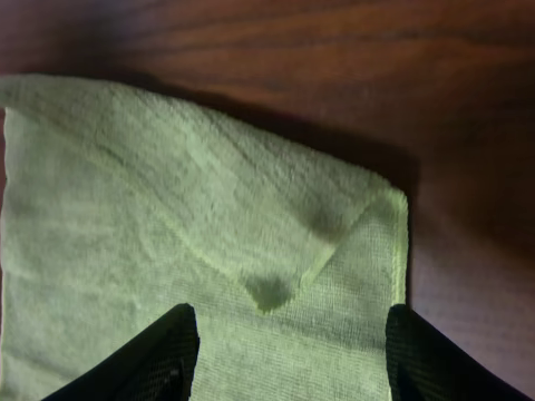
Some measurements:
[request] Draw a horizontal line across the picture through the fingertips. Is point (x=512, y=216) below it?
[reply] No.
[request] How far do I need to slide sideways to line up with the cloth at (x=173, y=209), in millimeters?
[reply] About 58 millimeters to the left.
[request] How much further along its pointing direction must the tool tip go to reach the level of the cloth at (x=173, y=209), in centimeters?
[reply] Close to 9.1 centimeters.
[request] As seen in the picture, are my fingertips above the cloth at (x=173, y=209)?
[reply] No.
